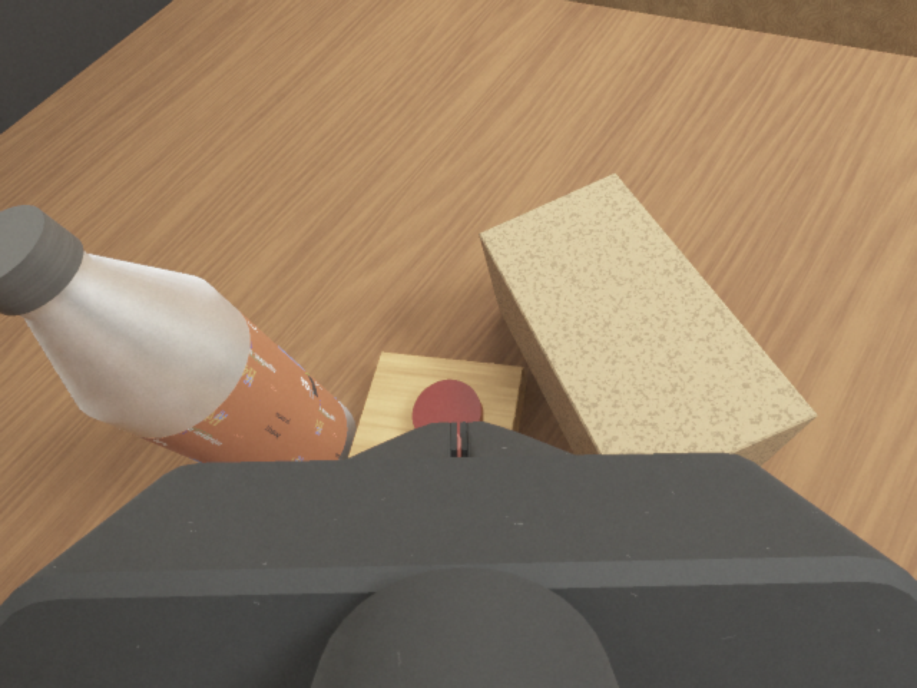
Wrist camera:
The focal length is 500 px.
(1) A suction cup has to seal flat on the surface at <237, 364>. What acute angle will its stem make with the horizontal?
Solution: about 0 degrees
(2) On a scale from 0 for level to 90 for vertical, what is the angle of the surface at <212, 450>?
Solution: about 90 degrees
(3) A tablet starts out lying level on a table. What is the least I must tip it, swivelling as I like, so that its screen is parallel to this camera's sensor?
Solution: about 31 degrees
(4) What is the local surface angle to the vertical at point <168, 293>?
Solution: about 26 degrees
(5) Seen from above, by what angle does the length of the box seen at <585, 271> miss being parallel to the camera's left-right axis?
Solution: about 69 degrees
